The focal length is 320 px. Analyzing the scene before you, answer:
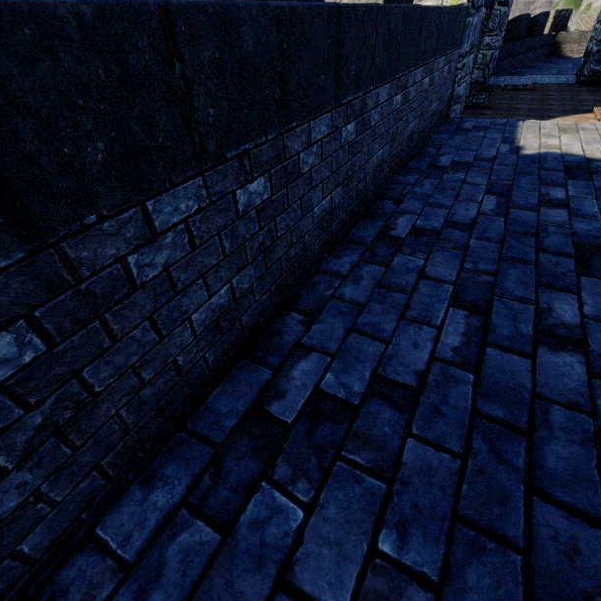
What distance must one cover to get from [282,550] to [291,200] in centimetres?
186

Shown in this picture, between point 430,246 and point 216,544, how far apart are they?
2.68 metres

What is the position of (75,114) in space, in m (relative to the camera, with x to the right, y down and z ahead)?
(-0.66, -0.54, 0.91)

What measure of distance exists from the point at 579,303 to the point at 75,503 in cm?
314

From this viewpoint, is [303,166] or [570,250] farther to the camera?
[570,250]

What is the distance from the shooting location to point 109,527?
4.50 ft

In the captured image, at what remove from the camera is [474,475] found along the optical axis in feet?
4.73

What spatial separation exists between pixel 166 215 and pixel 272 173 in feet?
2.54

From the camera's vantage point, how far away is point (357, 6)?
2116 mm

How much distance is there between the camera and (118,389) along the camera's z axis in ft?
4.37

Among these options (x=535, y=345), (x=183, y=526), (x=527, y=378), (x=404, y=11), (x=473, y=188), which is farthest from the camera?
(x=473, y=188)

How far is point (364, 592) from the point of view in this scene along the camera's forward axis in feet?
3.90

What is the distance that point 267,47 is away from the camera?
4.92ft

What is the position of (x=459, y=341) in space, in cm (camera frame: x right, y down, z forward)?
(102, 26, 205)

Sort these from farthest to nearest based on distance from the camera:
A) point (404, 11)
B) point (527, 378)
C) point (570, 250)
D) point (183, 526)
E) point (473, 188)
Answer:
1. point (473, 188)
2. point (404, 11)
3. point (570, 250)
4. point (527, 378)
5. point (183, 526)

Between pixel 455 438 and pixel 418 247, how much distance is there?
1803 mm

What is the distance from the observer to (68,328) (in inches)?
42.4

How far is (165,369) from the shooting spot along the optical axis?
5.05ft

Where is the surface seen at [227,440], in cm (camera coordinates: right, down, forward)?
(-38, 72, 165)

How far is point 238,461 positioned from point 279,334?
85 centimetres

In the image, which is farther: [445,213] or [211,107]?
[445,213]

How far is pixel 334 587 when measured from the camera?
47.3 inches

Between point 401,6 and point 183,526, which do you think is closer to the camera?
point 183,526
